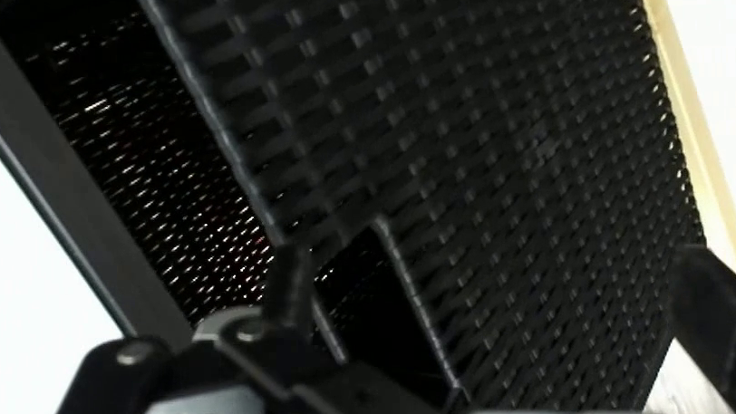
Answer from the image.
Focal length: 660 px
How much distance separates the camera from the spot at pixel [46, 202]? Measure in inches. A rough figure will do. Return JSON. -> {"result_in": 7}
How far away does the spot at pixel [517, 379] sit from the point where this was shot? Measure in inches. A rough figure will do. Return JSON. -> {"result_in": 11}
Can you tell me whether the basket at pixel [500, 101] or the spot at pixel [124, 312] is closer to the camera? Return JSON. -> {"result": "spot at pixel [124, 312]"}
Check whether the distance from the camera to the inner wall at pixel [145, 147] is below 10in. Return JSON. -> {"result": false}
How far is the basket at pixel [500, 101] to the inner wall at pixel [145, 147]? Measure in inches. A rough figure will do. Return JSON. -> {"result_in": 14}
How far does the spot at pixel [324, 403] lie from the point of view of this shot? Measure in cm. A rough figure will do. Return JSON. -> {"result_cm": 9}
